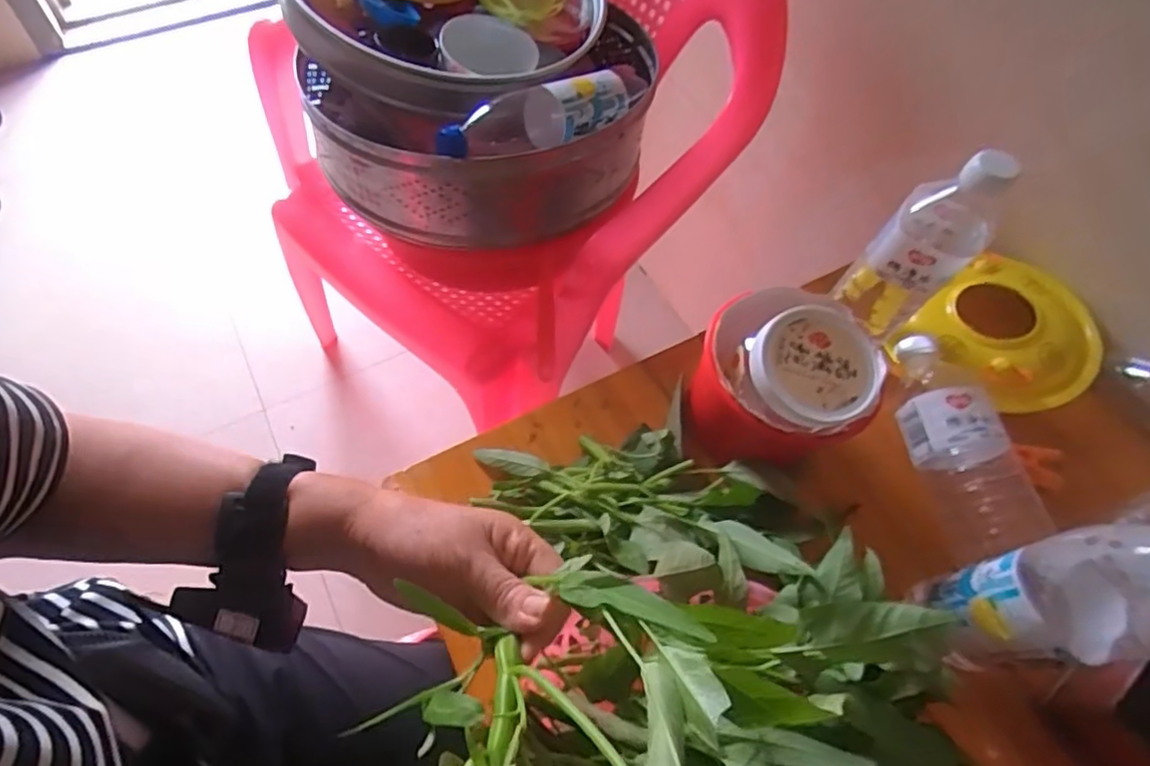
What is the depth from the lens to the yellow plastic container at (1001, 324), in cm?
56.6
